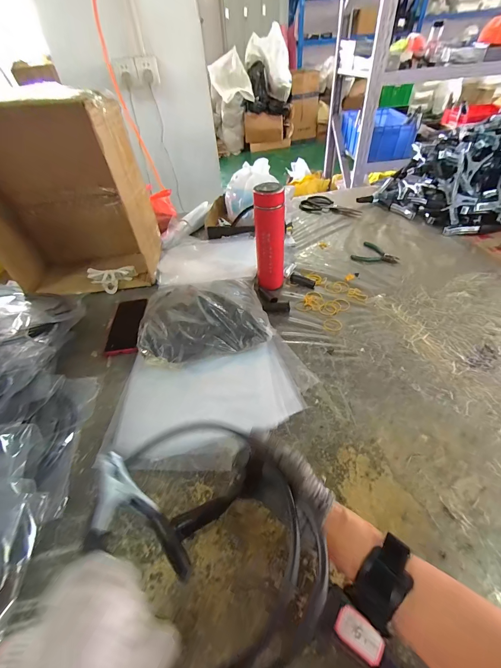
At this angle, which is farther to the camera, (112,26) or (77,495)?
(112,26)

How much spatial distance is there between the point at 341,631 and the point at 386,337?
18.11 inches

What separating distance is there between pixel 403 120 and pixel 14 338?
8.431ft

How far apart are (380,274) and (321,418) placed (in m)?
0.439

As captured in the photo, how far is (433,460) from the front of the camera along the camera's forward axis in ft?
1.364

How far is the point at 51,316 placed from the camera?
0.597m

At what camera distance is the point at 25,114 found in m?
0.761

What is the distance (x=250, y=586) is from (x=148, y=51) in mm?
1650

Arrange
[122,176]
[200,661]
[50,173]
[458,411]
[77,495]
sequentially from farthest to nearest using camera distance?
[50,173] → [122,176] → [458,411] → [77,495] → [200,661]

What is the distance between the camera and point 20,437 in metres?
0.412

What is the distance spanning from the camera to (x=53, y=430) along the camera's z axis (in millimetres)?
476

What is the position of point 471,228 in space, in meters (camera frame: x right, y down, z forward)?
(0.621, -0.297, 0.814)

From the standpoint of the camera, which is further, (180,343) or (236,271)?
(236,271)

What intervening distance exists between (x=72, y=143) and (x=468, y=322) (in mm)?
1248

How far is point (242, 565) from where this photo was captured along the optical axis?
350mm

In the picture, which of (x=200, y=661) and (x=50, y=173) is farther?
(x=50, y=173)

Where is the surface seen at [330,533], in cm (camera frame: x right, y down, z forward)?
(8.0, 19.8, 28.7)

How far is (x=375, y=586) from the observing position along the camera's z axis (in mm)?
247

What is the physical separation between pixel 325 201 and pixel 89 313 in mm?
859

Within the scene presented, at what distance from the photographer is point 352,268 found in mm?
757

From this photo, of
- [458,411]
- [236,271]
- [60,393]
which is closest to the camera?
[458,411]

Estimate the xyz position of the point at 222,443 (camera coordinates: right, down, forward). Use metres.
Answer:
(-0.044, 0.170, 0.448)

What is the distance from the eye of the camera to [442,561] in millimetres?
340
